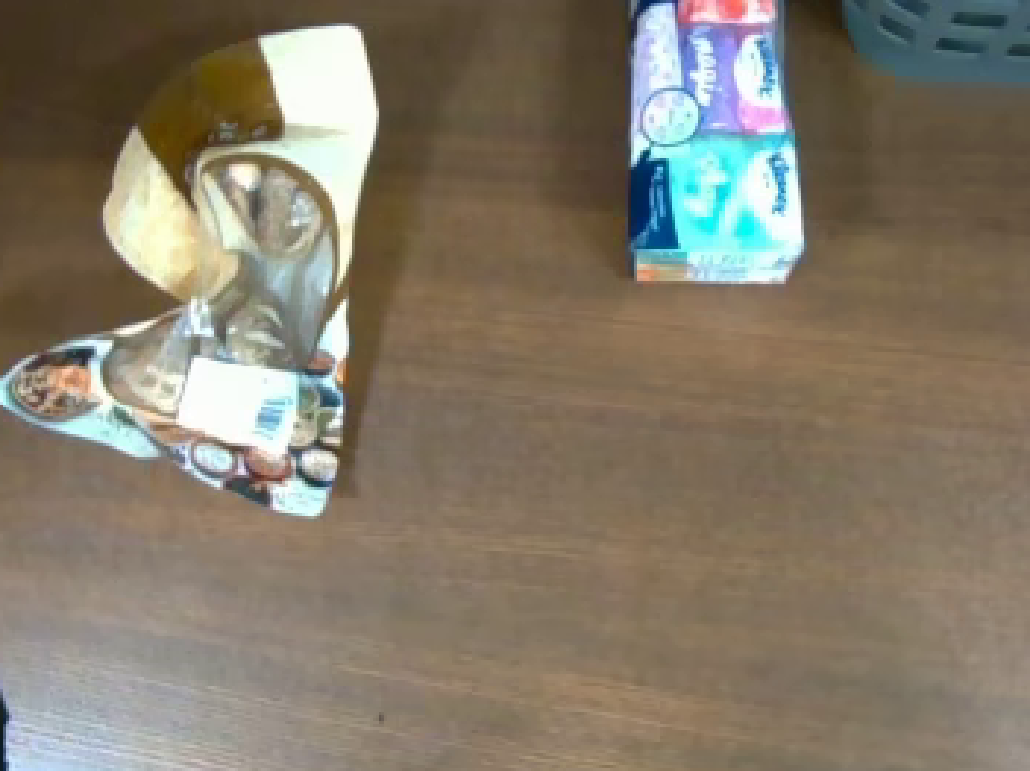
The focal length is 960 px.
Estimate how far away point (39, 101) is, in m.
0.498
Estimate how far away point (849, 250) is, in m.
0.451
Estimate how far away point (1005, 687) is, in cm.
40.4
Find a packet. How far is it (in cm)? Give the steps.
Location: (203, 388)
Endpoints: (154, 457), (307, 29)
Span in pixels = √((307 - 154)² + (457 - 29)²) = 455 px
True span ≈ 19.9 cm
Distance from the camera = focal length × true span / span in pixels = 960 × 19.9 / 455 = 42.0 cm
